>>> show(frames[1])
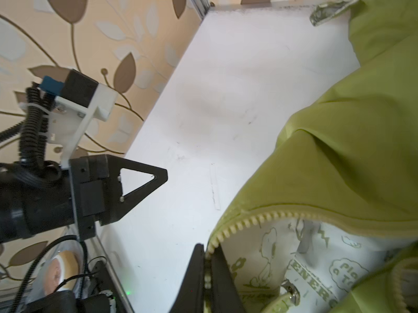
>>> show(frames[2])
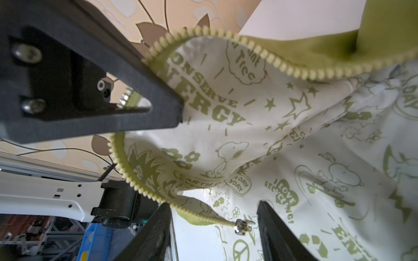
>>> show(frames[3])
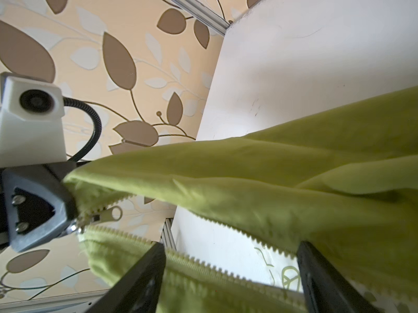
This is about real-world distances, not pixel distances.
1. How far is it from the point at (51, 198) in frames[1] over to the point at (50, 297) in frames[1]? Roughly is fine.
11in.
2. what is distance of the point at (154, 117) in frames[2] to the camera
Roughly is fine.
3in.
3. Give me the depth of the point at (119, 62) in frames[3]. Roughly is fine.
23in.
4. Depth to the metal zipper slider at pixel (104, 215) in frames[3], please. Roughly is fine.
6in.
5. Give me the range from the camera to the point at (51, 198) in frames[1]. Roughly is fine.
7in.
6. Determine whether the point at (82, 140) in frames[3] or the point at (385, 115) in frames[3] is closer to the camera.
The point at (385, 115) in frames[3].
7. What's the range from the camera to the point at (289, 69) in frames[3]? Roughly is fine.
11in.
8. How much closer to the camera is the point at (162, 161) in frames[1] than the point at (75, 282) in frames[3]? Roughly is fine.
10in.
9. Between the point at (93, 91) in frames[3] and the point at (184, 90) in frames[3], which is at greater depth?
The point at (184, 90) in frames[3].
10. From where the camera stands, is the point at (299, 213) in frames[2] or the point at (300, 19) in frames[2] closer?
The point at (299, 213) in frames[2].
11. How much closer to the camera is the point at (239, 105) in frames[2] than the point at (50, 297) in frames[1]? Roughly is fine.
9in.
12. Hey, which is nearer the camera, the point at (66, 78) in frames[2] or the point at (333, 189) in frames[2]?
The point at (66, 78) in frames[2].
